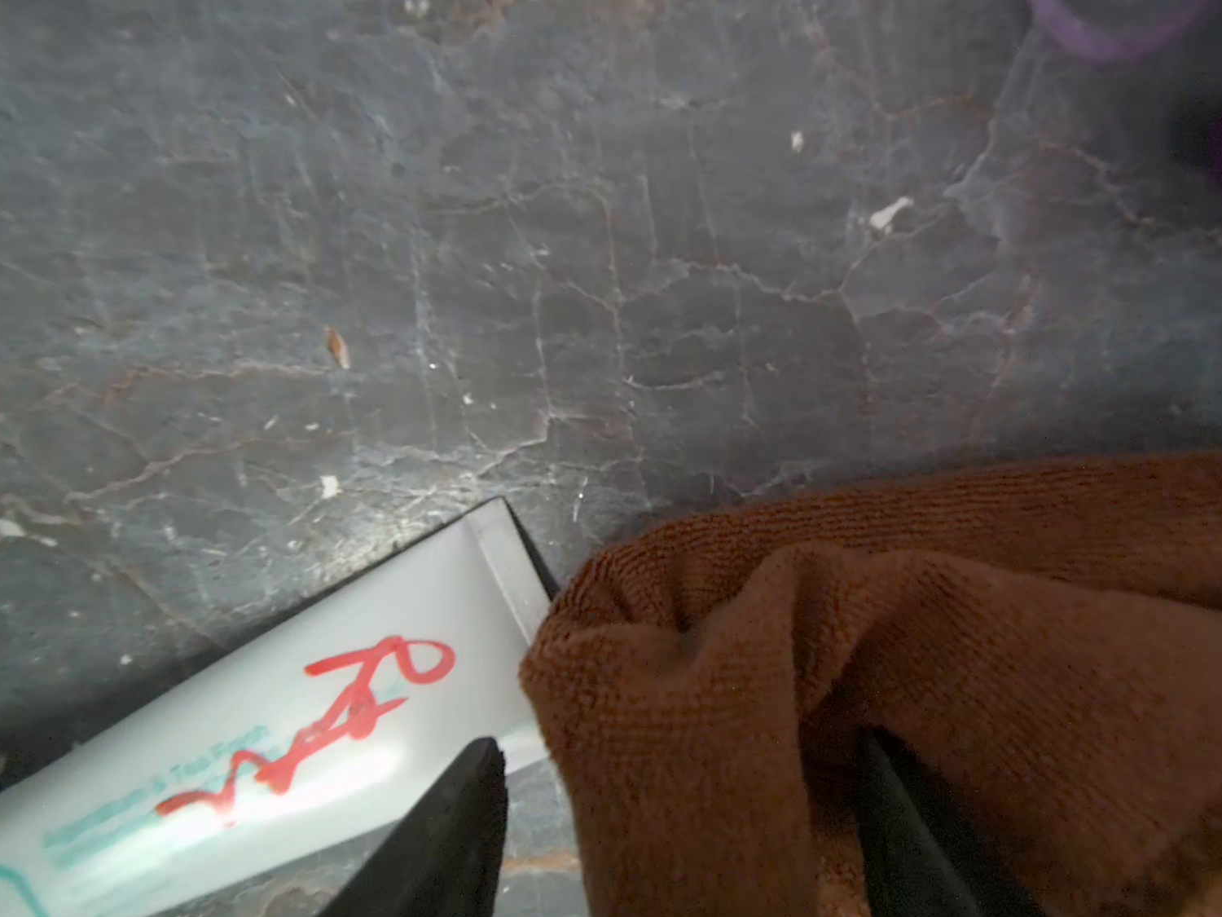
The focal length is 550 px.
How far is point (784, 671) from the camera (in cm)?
7.7
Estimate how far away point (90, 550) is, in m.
0.108
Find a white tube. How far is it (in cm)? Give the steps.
Location: (298, 745)
Endpoints: (175, 689), (277, 865)
Size in the image = sqrt((277 - 175)^2 + (865 - 689)^2) = 203 px
Physical size: about 3.8 cm
Depth = focal length * physical size / size in the image = 550 * 3.8 / 203 = 10.3 cm
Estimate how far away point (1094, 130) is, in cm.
9.3
